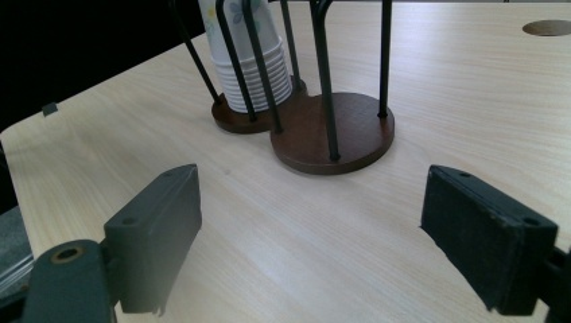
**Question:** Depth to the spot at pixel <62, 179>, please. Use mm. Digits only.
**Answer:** 301

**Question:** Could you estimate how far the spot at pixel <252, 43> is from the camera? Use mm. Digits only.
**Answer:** 214

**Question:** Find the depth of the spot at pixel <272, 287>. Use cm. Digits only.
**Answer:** 16.7

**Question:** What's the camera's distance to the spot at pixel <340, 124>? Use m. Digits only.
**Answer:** 0.253

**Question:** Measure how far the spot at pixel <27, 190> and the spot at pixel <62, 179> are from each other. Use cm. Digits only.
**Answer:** 3.8

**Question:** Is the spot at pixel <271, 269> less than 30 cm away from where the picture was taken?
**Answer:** yes

